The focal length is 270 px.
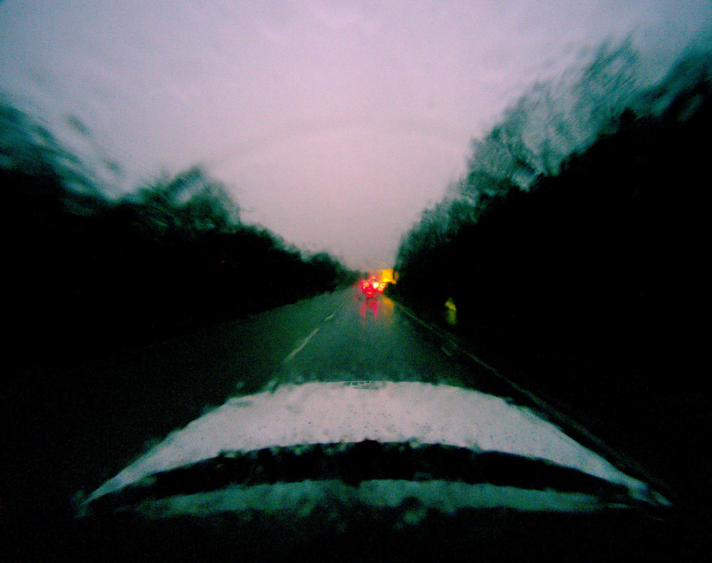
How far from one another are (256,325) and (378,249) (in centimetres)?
4911

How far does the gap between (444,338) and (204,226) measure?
19442 millimetres

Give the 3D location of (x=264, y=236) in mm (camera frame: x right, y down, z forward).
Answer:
(-10722, -4803, 29705)

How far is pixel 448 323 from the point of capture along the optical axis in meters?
9.13

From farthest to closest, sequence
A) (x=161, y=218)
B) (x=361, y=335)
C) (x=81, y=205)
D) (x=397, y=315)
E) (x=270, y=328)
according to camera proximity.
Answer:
1. (x=397, y=315)
2. (x=161, y=218)
3. (x=81, y=205)
4. (x=270, y=328)
5. (x=361, y=335)

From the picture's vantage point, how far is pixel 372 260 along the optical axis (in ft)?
190

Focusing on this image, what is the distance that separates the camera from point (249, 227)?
2643cm

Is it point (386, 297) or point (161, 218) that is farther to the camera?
point (386, 297)

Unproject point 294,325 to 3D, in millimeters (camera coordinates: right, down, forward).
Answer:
(-2457, 1640, 9769)

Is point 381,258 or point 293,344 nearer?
point 293,344

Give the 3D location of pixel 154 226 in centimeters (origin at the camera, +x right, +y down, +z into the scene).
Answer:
(-1169, -296, 1505)

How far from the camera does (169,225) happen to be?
15.1m

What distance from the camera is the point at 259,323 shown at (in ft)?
33.7

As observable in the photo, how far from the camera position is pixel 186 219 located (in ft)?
54.1

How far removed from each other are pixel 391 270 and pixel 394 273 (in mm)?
898

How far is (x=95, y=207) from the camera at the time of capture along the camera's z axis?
1139 cm

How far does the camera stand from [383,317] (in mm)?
57387

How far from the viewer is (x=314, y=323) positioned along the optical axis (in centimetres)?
998

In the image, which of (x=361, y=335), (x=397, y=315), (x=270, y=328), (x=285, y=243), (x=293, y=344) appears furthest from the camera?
(x=397, y=315)

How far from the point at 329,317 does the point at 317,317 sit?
52cm

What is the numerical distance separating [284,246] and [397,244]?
95.1ft

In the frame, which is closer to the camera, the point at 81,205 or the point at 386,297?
the point at 81,205

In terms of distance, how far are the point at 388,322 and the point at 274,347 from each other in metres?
52.0
